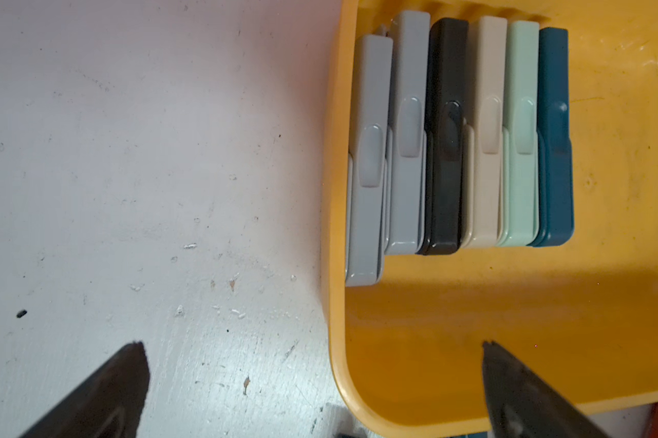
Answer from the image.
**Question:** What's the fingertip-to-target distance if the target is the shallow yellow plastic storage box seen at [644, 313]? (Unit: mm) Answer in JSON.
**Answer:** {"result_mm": 347}

